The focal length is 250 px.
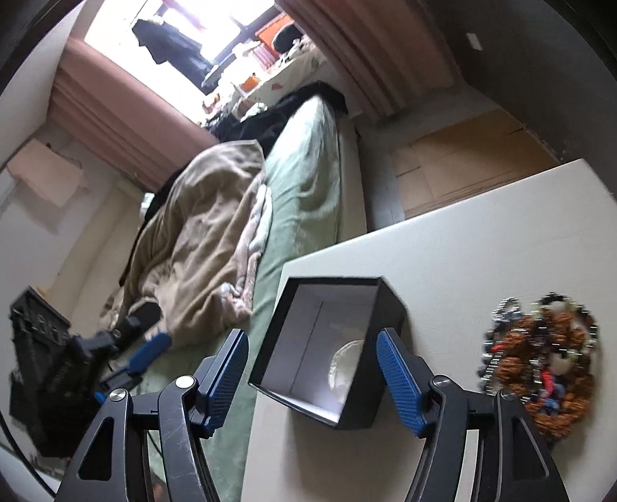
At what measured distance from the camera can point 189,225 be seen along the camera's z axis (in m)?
0.560

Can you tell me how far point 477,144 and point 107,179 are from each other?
111.28 inches

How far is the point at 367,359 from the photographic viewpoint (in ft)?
0.492

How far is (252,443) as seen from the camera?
21.0 cm

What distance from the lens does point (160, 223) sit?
0.694 metres

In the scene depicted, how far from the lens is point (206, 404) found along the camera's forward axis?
2.54 inches

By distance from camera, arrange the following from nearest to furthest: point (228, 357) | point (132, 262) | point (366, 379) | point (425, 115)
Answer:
1. point (228, 357)
2. point (366, 379)
3. point (132, 262)
4. point (425, 115)

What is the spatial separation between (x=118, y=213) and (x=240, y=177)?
2.002 m

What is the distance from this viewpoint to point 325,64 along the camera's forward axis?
46.00 inches

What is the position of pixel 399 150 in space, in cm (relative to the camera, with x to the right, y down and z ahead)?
(44.6, -50.4, 110.1)

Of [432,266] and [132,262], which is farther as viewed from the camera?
[132,262]

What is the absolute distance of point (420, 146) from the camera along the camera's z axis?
3.329 feet

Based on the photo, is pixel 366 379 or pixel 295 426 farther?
pixel 295 426

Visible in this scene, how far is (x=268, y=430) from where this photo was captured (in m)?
0.212

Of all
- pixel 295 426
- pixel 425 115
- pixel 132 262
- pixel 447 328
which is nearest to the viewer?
pixel 447 328

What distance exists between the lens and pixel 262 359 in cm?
20.5

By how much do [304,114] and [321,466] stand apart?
1.014m

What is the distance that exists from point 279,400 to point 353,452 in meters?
0.079

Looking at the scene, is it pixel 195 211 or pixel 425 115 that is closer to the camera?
pixel 195 211

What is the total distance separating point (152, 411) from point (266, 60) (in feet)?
8.028

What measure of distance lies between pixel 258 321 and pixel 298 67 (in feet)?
4.966

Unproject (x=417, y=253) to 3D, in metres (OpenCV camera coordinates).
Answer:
(0.108, 0.001, 0.230)

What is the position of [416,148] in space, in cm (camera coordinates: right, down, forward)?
(50.8, -49.5, 102.6)
